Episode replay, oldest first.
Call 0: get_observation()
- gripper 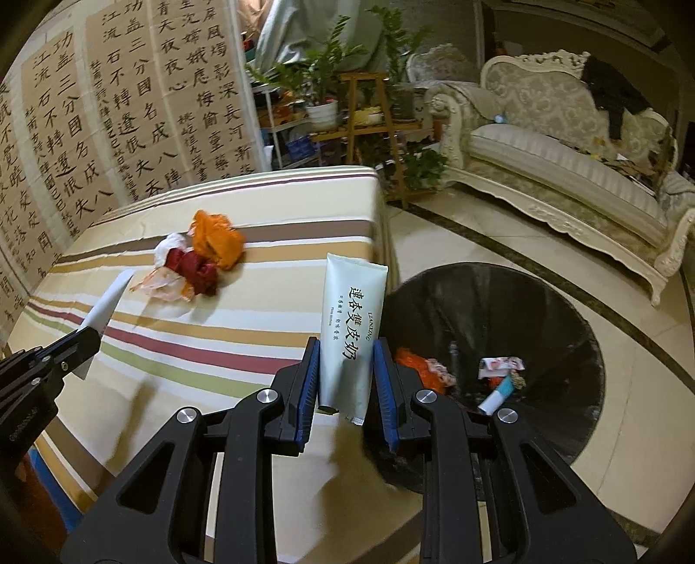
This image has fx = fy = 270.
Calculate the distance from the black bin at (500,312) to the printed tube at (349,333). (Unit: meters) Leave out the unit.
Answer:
0.272
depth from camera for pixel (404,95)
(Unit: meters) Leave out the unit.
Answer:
1.065
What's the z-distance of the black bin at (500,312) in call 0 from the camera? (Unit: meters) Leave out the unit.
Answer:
0.308
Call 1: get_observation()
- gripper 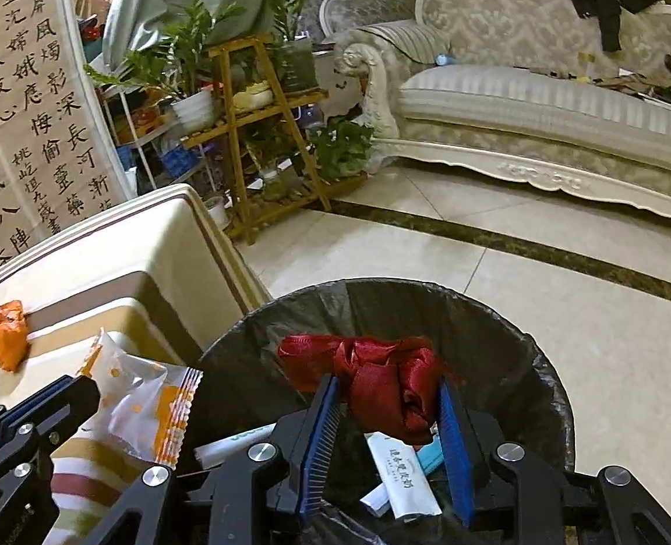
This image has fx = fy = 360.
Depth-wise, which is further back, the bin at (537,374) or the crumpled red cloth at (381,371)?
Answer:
bin
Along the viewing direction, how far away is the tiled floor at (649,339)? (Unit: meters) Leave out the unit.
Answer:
0.707
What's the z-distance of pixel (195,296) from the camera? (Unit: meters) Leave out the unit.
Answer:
0.324
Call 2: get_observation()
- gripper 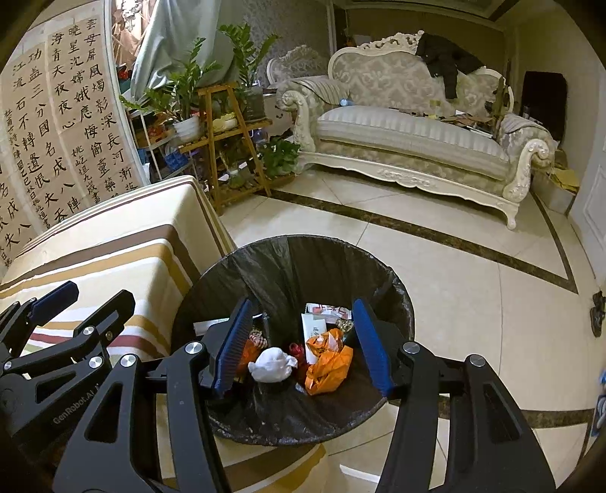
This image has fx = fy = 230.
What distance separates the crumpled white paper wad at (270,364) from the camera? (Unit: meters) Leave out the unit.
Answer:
0.234
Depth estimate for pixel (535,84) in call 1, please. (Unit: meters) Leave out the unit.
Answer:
1.054
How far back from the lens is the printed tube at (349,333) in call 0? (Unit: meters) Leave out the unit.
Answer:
0.121
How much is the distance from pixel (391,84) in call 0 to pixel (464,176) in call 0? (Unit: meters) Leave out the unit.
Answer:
0.713
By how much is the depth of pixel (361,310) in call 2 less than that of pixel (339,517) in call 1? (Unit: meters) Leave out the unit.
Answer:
0.097
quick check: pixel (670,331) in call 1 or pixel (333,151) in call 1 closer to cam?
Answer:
pixel (670,331) in call 1
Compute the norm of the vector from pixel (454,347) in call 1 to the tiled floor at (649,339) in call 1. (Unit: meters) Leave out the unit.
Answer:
0.903
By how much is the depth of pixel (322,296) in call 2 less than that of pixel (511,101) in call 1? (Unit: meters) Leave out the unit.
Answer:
0.741
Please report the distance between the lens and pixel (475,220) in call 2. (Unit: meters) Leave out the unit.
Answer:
1.180
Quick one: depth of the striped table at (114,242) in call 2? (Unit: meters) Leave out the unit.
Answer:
0.255
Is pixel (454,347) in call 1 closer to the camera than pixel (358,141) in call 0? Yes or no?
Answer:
yes
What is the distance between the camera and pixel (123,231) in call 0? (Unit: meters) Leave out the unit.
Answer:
0.367
